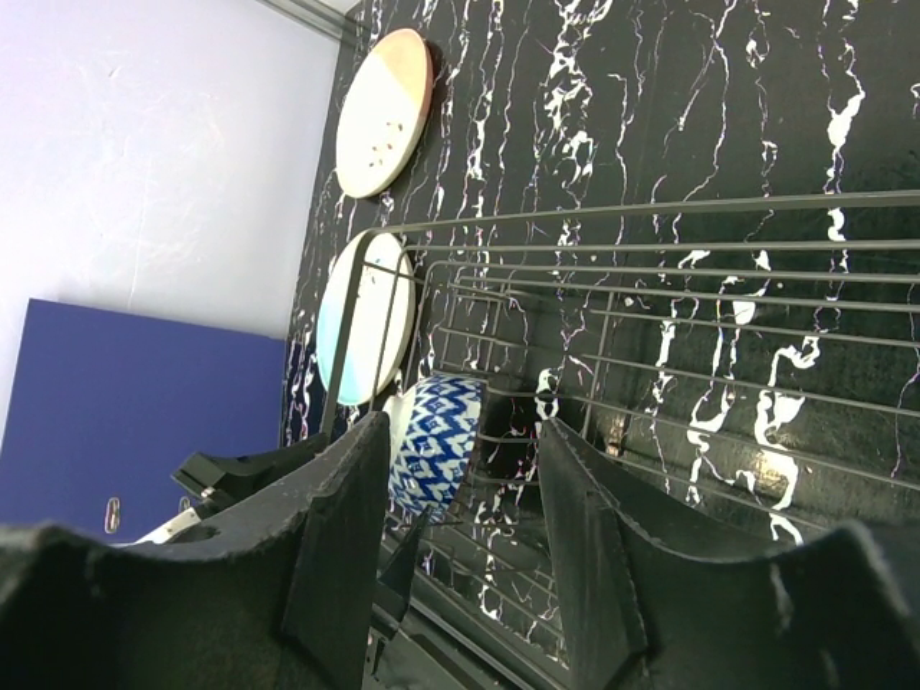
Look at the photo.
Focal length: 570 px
1. Should the end effector go left or right so it's aligned with the blue-and-white patterned bowl at x=436, y=417? Return JSON.
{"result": "left"}
2. How far does the TCP still need to travel forward to reach the level of the blue-and-white patterned bowl at x=436, y=417 (mm)? Return JSON.
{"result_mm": 132}
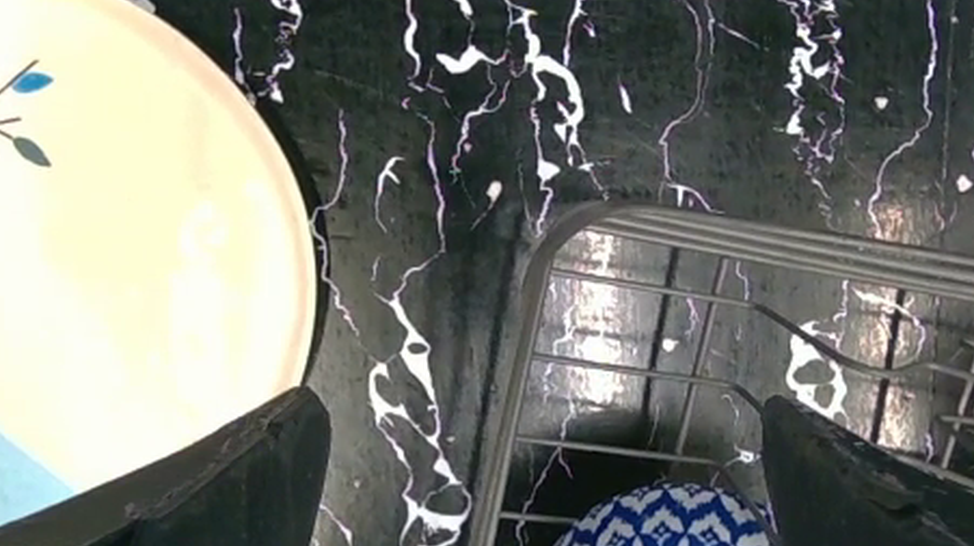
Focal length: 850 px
3. Should the end effector go left or right so it's aligned with the plate at x=93, y=268? Return JSON.
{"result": "left"}
4. How far does the TCP still need to travel forward to reach the level of the plate at x=93, y=268 (mm)? Return JSON.
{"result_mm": 114}
